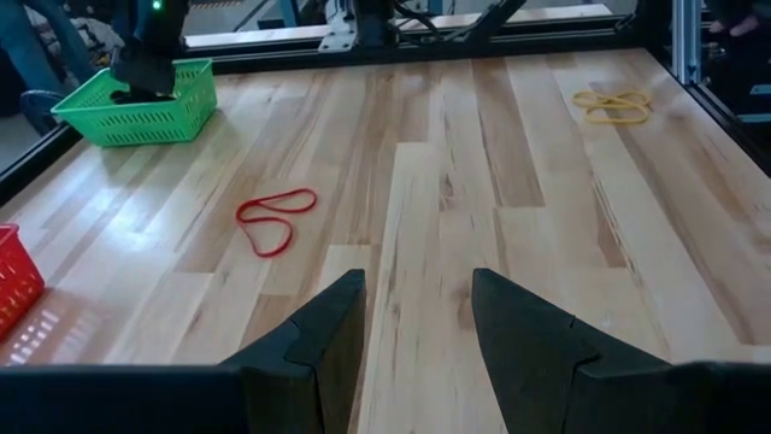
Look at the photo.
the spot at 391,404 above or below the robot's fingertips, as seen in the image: below
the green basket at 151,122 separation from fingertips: 447mm
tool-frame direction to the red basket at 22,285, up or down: down
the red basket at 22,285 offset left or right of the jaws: 289mm to the left
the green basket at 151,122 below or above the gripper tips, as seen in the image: above
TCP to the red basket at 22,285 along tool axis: 162mm
